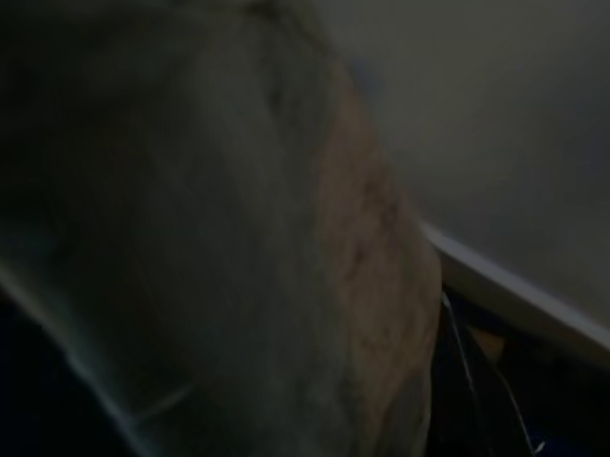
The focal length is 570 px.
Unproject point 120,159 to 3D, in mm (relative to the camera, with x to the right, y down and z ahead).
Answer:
(-20, -8, 61)

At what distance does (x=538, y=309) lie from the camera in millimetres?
622

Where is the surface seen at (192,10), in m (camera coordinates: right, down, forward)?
(-0.014, -0.028, 0.071)

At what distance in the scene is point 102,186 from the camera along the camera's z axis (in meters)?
0.06

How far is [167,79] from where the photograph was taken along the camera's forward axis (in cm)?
6.7

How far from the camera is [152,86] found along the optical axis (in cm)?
6.5

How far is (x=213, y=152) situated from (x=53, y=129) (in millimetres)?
19

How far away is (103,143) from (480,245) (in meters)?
0.58

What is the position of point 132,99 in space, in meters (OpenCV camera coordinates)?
(-0.019, -0.014, 0.063)

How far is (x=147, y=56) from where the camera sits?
0.213 feet

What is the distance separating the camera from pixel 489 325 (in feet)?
2.25

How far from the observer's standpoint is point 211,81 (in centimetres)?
7.2

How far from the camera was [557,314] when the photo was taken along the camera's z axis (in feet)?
2.02

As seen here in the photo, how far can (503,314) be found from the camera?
2.216ft
